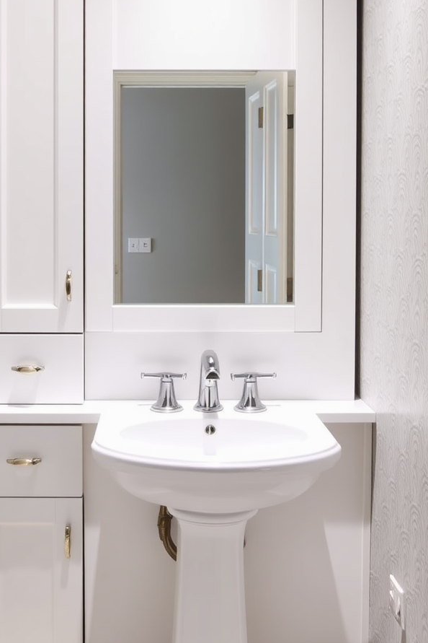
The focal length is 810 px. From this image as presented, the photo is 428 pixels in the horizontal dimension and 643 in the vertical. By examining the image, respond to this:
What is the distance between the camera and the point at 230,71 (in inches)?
80.1

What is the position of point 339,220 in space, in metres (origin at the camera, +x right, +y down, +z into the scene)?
(0.32, -0.26, 2.10)

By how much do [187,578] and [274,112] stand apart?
3.73ft

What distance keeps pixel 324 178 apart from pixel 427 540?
93cm

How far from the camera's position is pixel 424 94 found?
5.11 feet

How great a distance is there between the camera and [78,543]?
204 centimetres

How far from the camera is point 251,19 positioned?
2026 millimetres

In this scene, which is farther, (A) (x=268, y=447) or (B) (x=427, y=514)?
(A) (x=268, y=447)

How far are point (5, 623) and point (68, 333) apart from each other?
2.37 feet

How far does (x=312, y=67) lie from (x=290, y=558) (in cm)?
125

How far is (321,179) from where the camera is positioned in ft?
6.85

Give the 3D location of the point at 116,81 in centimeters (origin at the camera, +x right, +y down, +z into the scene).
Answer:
(-25, -61, 202)

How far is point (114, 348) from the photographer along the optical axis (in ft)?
6.90

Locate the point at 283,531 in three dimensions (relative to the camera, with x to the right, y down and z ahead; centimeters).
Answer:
(17, 53, 212)

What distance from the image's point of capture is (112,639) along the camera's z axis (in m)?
2.11

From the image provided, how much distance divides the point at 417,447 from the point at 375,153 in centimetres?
72

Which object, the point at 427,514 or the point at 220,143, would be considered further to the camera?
the point at 220,143

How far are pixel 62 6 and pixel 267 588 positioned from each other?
156 centimetres

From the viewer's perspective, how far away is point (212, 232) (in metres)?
2.07

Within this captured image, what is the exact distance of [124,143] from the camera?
2.03 m
